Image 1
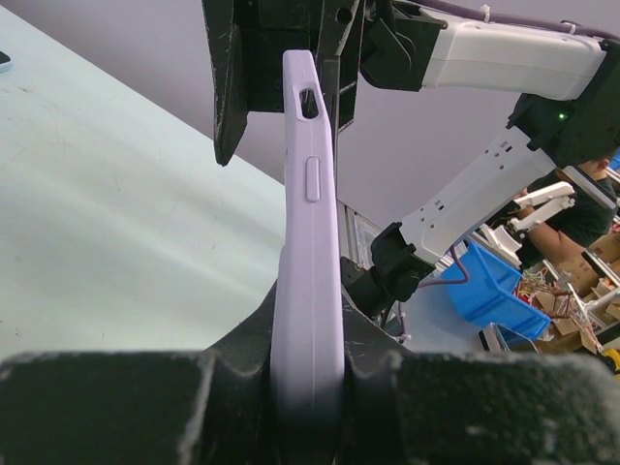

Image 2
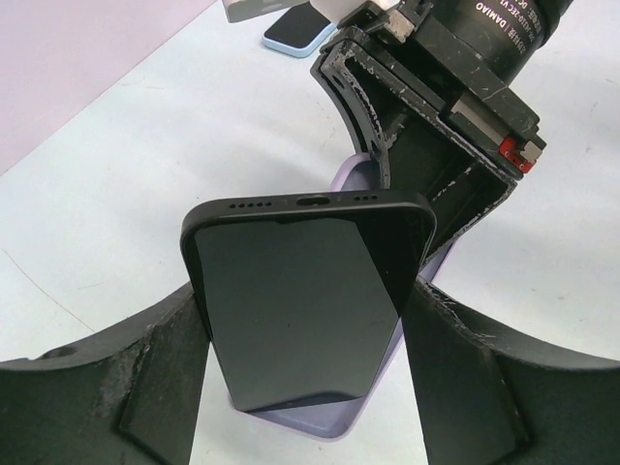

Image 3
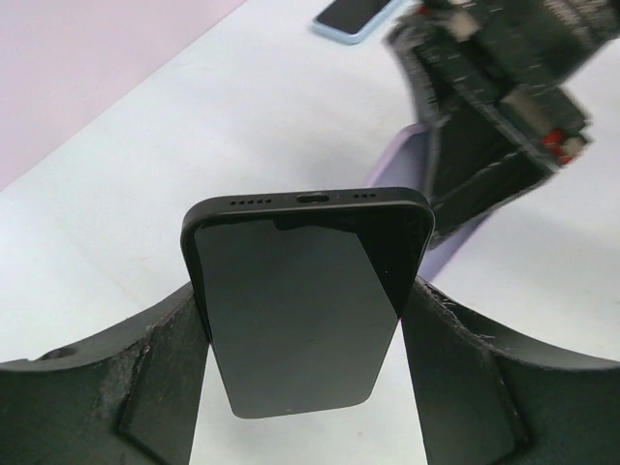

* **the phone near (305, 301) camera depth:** 5.0 in.
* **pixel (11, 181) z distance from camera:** 16.8 in.
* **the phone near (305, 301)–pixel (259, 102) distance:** 14.7 in.
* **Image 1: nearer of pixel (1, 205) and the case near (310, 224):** The case near (310, 224).
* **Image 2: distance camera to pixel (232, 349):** 5.5 in.
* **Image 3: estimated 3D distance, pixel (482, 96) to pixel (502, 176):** 1.9 in.
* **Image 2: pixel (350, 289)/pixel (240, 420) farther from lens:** Pixel (240, 420).
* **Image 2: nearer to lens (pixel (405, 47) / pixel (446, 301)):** Pixel (446, 301).
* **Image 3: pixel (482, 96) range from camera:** 6.6 in.
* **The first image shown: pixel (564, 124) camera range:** 15.2 in.
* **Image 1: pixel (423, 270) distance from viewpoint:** 20.6 in.
